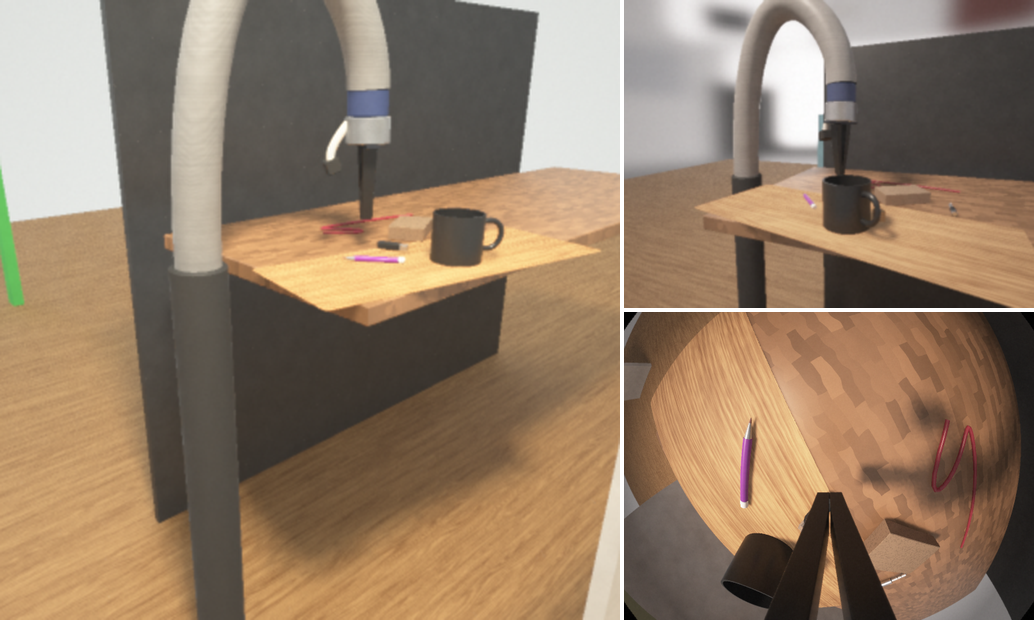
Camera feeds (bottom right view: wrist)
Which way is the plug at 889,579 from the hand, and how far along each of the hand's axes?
right: 11.2 centimeters / down: 21.4 centimeters / forward: 4.8 centimeters
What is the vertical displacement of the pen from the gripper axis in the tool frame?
up: 0.9 centimeters
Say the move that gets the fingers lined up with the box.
right: 8.2 centimeters / down: 8.6 centimeters
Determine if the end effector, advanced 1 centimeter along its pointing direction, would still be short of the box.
yes
